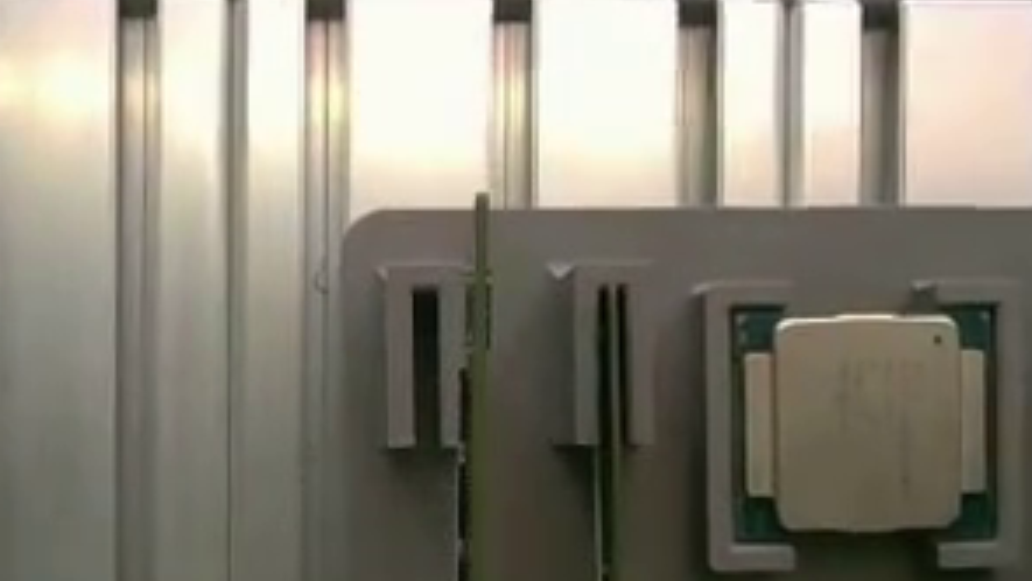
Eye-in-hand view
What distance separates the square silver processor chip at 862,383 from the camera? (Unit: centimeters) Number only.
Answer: 27.4
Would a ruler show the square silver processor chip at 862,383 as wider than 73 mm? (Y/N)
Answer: N.
